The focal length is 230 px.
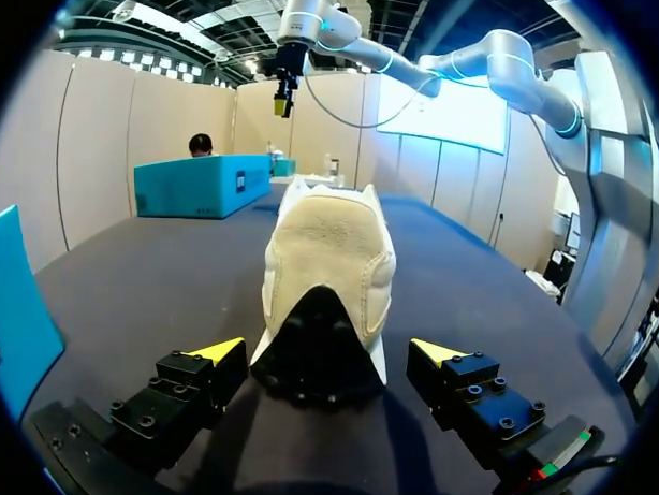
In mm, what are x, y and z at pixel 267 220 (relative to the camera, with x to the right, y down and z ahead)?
(-131, -58, 470)

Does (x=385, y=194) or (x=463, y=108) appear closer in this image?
(x=385, y=194)

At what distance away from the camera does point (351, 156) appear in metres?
2.203

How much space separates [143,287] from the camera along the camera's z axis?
20.0cm

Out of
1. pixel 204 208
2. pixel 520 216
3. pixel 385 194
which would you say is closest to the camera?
pixel 204 208

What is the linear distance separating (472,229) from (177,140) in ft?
10.968

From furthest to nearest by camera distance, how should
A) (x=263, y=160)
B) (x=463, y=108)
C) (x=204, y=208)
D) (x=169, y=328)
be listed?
(x=463, y=108)
(x=263, y=160)
(x=204, y=208)
(x=169, y=328)

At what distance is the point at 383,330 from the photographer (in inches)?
7.51

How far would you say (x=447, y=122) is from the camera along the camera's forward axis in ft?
4.442

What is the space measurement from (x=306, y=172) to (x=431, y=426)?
8.285ft

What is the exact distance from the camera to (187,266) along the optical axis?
258 mm

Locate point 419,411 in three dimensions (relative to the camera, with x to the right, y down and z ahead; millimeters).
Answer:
(59, 107, 112)

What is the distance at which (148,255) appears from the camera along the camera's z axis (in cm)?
27.5

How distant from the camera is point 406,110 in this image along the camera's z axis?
1.490 meters

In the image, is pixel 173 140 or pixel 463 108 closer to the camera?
pixel 463 108

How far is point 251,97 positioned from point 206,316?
2.995m

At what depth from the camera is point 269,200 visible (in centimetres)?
67.6

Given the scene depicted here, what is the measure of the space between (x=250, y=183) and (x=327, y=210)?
57.4cm

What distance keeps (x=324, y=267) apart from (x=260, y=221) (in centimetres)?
39.5

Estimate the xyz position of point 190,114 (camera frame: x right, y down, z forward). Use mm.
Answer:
(-1563, -1526, 1885)

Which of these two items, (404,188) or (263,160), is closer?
(263,160)

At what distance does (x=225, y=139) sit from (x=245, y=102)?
54.3 cm

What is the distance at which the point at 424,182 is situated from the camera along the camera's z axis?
204.3cm
